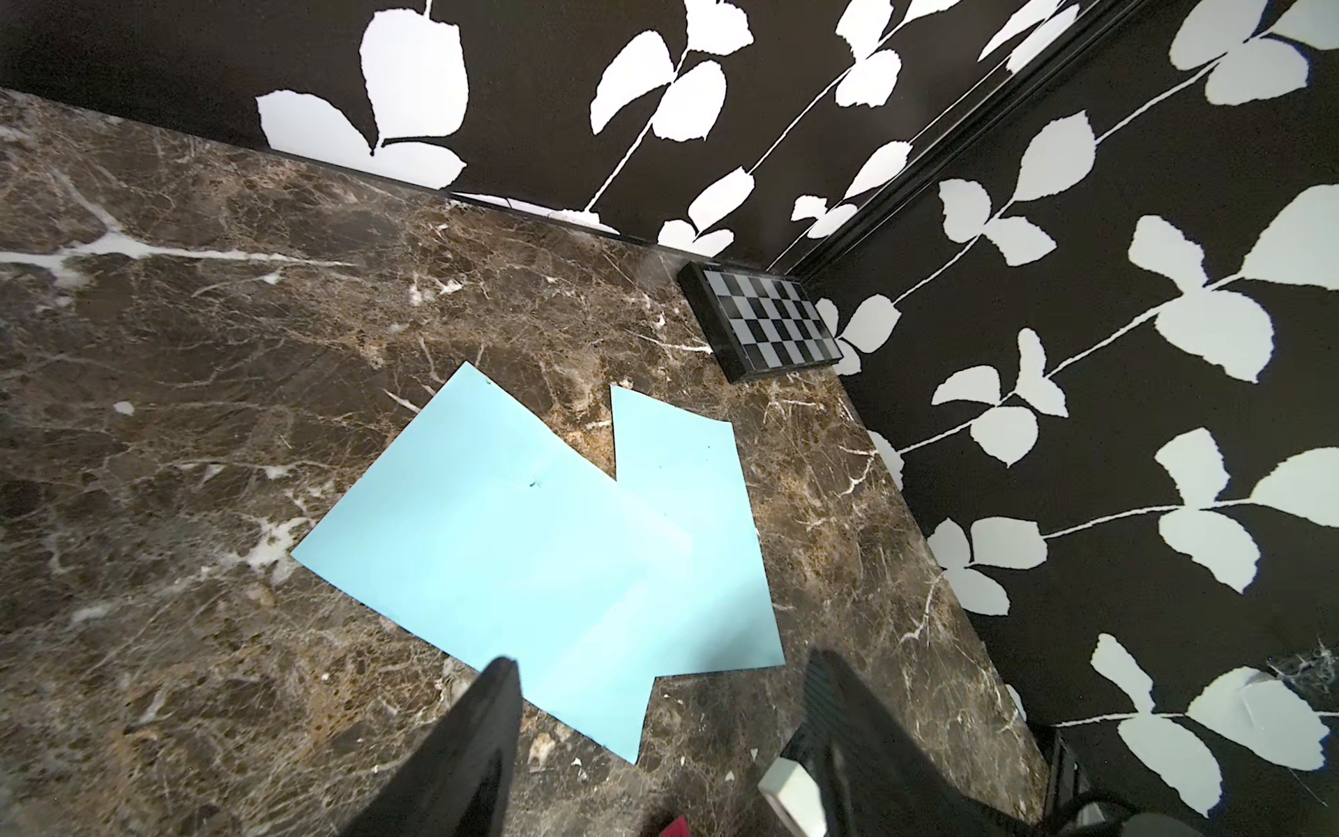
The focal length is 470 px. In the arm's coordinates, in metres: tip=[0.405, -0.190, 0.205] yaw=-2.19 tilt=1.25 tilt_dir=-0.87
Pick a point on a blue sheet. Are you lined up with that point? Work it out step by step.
Blue sheet: pixel (676, 455)
Where the gripper would land if it went straight down: (407, 756)
Error right in the picture ≈ 0.157 m
Error up in the picture ≈ 0.215 m
Picture right, in the arm's axes = (cos(yaw), sin(yaw)) = (cos(-2.19), sin(-2.19)) = (-0.580, -0.814)
Picture up, in the arm's axes = (-sin(yaw), cos(yaw)) = (0.814, -0.580)
Move = error right × picture right + error up × picture up = 0.157 × (-0.580, -0.814) + 0.215 × (0.814, -0.580) = (0.084, -0.252) m
Goal = tip + move = (0.405, -0.190) + (0.084, -0.252) = (0.489, -0.442) m
Distance to move = √(0.084² + (-0.252)²) = 0.266 m
Lined up (within 0.02 m)? 0.266 ≥ 0.02, so no
